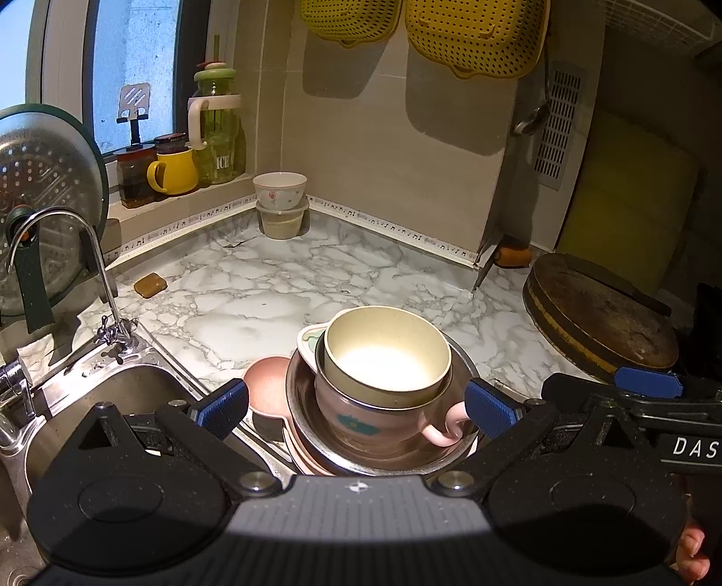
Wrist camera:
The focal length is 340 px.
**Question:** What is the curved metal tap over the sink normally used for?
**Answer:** Dispensing water for washing

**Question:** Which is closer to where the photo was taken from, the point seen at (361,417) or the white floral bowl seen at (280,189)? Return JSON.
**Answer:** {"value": "point seen at (361,417)"}

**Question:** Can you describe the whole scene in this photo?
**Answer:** A kitchen corner with a marble-patterned counter is seen from above a black gripper with blue pads. A stack of nested bowls sits in front of the gripper, with a metal sink to the left and a round dark pan-like object to the right. Yellow perforated baskets hang on the tiled wall, and jars and a pitcher stand by the window.

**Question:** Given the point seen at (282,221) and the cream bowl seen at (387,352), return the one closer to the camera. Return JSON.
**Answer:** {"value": "cream bowl"}

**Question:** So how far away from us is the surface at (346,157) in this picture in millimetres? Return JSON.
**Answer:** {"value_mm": 638}

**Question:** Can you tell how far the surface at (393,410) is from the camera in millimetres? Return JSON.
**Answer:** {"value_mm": 251}

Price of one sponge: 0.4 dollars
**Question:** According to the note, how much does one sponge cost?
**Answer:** One sponge costs 0.4 dollars.

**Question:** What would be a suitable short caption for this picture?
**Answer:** Robot gripper facing stacked kitchen bowls

